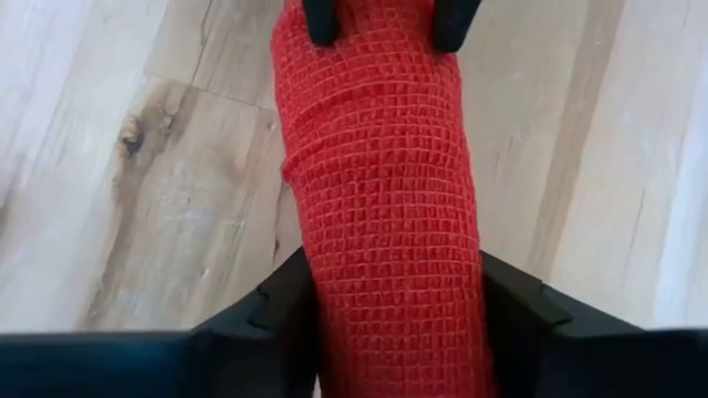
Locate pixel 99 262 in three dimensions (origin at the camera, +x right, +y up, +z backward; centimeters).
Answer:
(-7.7, -2.0, -10.8)

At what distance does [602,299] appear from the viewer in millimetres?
123

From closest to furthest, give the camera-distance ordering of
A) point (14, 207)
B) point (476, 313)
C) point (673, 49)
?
point (476, 313), point (14, 207), point (673, 49)

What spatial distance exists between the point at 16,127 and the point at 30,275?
0.148ft

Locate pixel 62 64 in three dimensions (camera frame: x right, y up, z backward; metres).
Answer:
(-0.090, 0.041, -0.109)

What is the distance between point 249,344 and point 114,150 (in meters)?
0.09

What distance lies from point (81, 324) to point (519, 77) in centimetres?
16.1

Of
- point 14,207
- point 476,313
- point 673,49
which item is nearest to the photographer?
point 476,313

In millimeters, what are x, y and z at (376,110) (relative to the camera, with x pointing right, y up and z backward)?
(5, 19, -78)

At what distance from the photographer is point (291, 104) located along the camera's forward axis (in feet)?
0.28

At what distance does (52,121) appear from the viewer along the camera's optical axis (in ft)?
0.36

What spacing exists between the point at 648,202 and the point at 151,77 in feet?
0.57

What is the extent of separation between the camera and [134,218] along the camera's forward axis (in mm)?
108

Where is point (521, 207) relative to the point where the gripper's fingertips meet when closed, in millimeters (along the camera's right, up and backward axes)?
(47, 15, -12)

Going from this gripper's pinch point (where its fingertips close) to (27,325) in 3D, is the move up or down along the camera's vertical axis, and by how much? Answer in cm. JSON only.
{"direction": "down", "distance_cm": 2.0}

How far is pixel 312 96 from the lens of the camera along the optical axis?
0.272ft

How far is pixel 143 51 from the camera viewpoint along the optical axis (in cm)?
11.0

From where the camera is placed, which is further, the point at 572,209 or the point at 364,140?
the point at 572,209

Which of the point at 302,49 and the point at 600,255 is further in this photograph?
the point at 600,255

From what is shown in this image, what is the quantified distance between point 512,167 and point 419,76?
0.06 m

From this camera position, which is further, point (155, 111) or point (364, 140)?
point (155, 111)

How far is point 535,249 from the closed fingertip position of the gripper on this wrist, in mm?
53

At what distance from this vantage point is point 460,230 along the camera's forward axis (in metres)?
0.08

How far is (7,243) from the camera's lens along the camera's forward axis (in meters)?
0.10

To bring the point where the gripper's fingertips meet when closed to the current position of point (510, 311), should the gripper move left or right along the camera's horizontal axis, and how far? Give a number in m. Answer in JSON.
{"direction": "right", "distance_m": 0.020}

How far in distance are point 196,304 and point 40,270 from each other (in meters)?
0.05

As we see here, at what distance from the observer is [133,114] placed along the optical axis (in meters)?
0.11
